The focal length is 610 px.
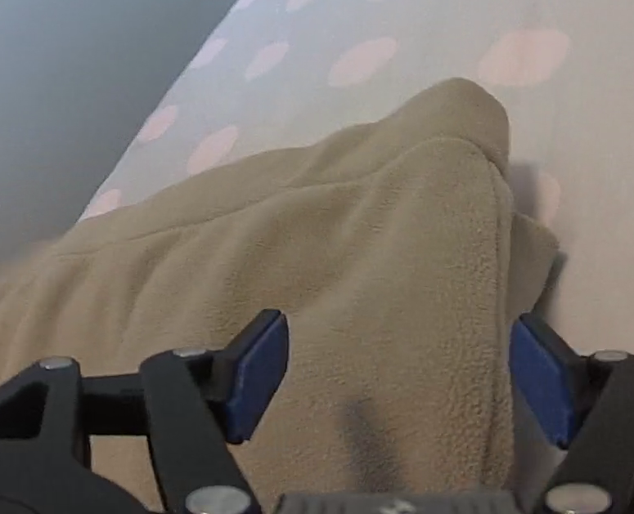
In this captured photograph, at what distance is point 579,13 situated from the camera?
0.435 meters

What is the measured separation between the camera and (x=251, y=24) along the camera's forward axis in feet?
2.843

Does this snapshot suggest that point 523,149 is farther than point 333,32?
No

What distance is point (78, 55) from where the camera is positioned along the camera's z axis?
153.3cm

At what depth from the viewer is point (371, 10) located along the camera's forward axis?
2.149 ft

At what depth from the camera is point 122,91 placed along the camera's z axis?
5.389 ft

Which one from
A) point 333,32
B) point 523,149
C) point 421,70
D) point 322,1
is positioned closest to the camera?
point 523,149

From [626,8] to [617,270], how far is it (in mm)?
246

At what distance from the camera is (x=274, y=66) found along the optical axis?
0.712 meters

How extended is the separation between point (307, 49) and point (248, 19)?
0.844ft

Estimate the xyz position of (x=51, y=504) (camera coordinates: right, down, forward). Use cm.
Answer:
(-3.0, 2.8, 6.0)

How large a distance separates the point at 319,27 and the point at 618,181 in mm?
492

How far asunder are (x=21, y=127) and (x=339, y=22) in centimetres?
106.5

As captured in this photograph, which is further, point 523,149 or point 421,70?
point 421,70

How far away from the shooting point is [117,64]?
1627mm

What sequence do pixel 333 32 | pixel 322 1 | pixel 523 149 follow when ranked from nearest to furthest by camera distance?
pixel 523 149 < pixel 333 32 < pixel 322 1

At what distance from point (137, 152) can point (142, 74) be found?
1.008 m

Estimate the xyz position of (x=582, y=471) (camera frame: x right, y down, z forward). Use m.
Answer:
(0.030, 0.026, 0.065)

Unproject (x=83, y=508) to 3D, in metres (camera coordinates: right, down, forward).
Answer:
(-0.026, 0.028, 0.060)

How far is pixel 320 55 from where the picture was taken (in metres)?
0.654

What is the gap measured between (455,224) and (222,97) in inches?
22.39

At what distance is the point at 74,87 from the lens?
4.998 ft

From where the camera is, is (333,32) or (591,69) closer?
(591,69)
